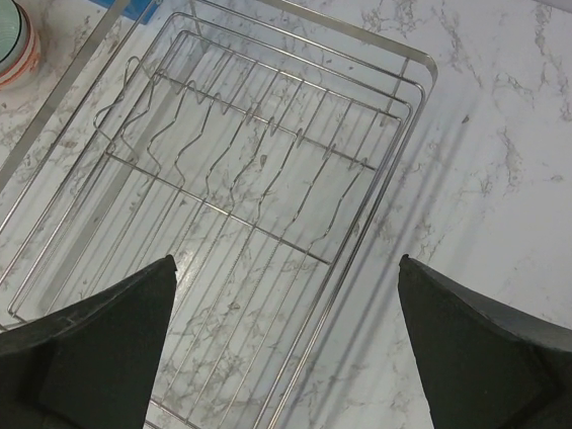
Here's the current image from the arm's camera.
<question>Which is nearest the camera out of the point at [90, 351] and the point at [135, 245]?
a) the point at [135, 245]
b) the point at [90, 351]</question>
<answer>b) the point at [90, 351]</answer>
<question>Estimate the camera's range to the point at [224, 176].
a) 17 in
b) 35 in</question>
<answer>a) 17 in</answer>
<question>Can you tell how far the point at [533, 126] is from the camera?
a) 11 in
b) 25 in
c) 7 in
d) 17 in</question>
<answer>d) 17 in</answer>
